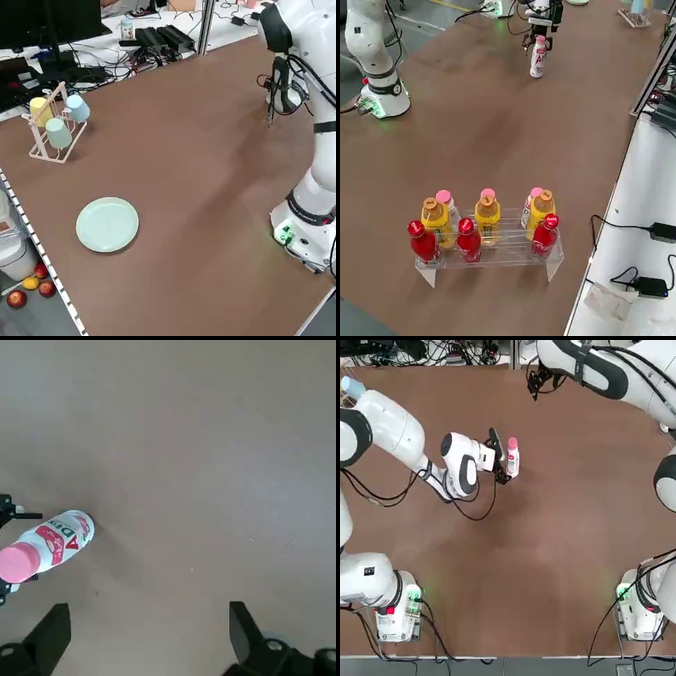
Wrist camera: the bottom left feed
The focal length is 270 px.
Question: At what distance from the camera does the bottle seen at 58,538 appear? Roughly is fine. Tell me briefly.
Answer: Close to 328 millimetres.

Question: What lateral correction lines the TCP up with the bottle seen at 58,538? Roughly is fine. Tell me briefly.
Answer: It's 125 millimetres to the left.

